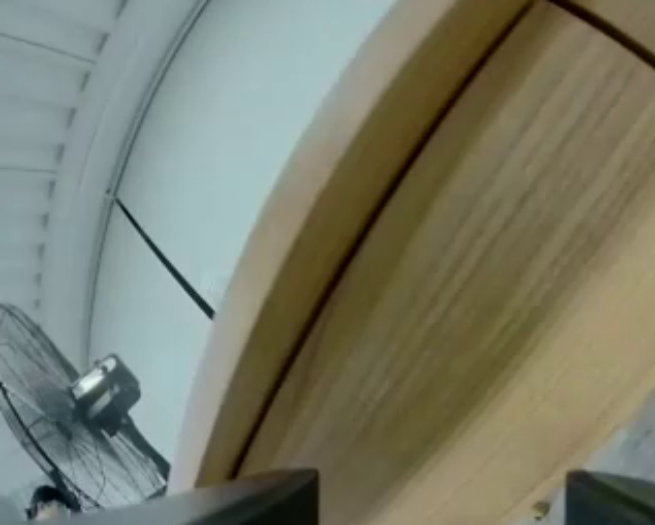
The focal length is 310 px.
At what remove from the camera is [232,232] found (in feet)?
4.91

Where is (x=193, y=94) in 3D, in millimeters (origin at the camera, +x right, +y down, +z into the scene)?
(-752, -903, 1690)

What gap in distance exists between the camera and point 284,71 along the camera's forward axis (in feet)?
4.51

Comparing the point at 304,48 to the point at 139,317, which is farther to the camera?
the point at 139,317

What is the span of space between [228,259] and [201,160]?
1.751ft

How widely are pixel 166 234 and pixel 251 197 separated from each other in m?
0.65

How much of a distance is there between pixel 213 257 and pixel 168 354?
2.359ft

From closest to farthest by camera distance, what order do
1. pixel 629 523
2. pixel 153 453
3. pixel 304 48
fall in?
pixel 629 523, pixel 153 453, pixel 304 48

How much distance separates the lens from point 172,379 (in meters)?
1.82

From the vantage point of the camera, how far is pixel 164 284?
1793mm

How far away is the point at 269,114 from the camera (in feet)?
4.59

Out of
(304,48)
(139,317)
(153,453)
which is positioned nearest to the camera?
(153,453)

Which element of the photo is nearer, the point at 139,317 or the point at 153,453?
the point at 153,453

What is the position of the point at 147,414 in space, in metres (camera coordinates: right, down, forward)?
(-1.325, 0.986, 2.052)

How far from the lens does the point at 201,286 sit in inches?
63.64

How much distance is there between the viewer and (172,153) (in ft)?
5.75

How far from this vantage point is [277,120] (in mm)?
1376

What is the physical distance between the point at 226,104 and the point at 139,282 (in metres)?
1.14

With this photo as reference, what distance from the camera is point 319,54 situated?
1.29 meters

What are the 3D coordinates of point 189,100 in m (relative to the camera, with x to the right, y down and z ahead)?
(-0.777, -0.876, 1.705)

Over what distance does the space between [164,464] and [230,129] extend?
1.37 meters

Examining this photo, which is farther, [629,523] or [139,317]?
[139,317]

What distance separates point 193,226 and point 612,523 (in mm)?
1785
